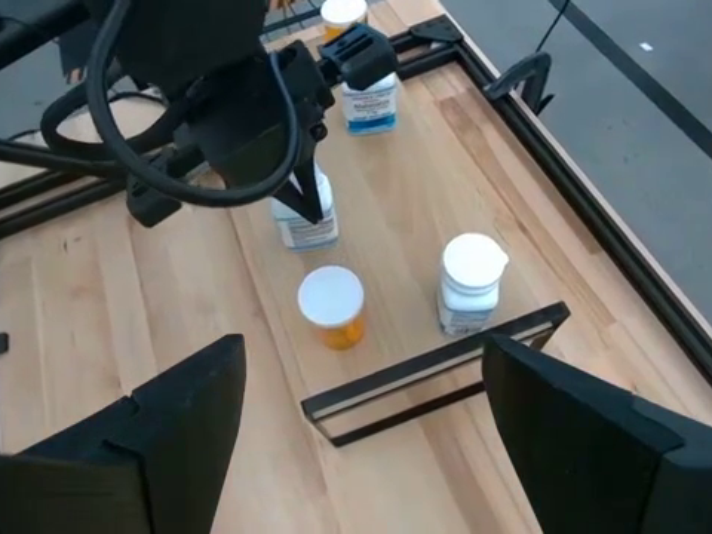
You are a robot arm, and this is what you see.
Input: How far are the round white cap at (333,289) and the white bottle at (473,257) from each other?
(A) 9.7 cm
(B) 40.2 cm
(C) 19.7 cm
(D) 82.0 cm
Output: A
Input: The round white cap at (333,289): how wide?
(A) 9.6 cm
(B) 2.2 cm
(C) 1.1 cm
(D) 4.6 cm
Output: D
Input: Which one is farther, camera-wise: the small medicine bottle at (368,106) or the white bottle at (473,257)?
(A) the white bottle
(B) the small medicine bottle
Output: B
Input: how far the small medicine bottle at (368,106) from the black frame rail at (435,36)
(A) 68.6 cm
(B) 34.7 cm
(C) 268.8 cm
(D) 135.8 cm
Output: B
